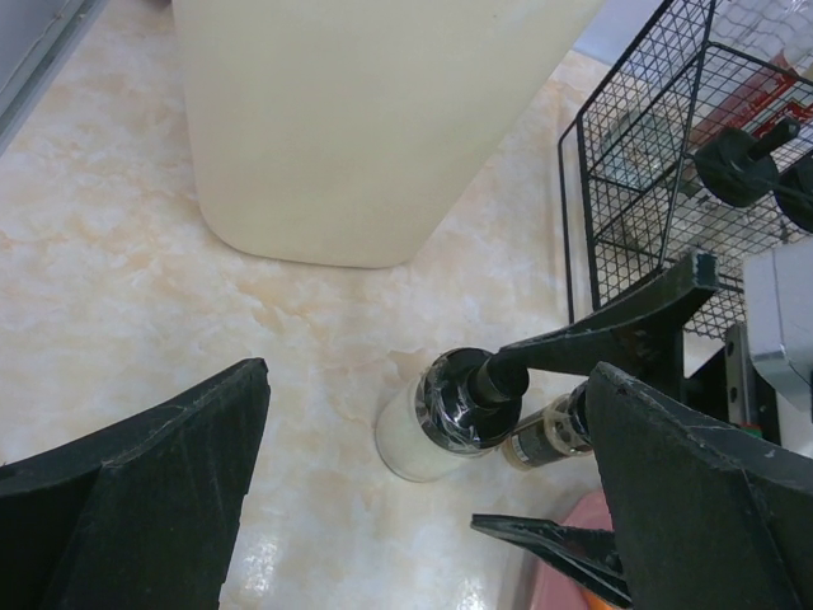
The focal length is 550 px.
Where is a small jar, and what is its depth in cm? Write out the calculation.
Location: (451, 416)
Edges: (420, 377), (486, 451)
Span in the image = √((486 - 420)² + (451 - 377)²) = 99 px
Actual span ≈ 5.3 cm
Depth = focal length · actual span / span in the image = 550 · 5.3 / 99 = 29.4 cm
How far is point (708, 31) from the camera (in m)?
0.384
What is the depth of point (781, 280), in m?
0.161
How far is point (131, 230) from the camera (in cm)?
39.4
